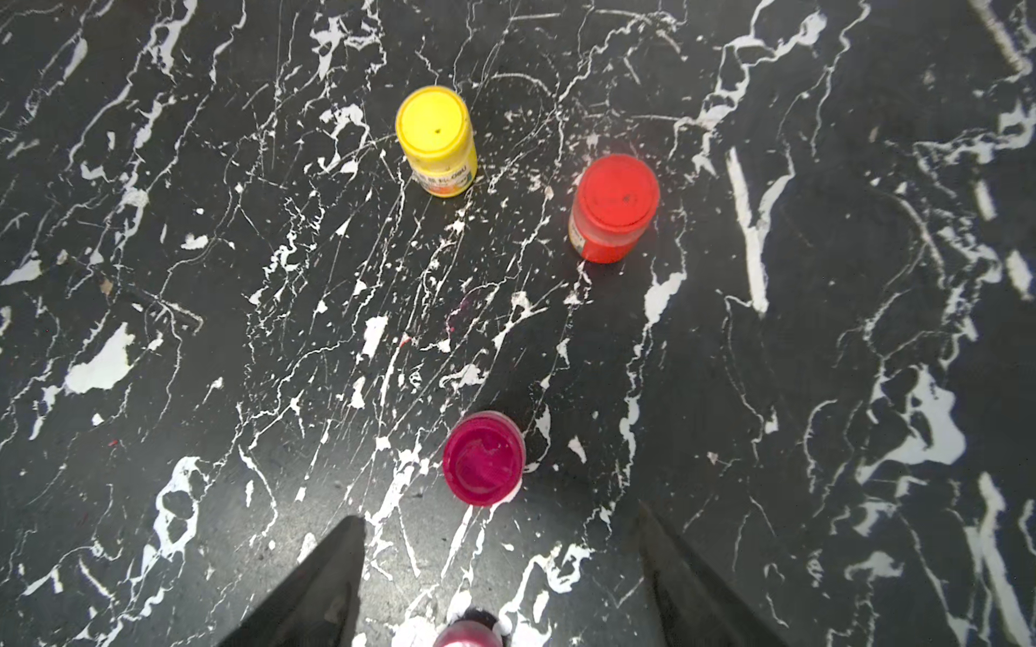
### If the aim is to nudge the lid located at (617, 194) so it ends up nearer the small yellow paint jar located at (433, 122), should the gripper contact the lid located at (617, 194) on its right or left side from the camera's perspective?
Right.

### Scanning the image from left to right, is the small yellow paint jar located at (433, 122) passed before the lid located at (617, 194)?
Yes.

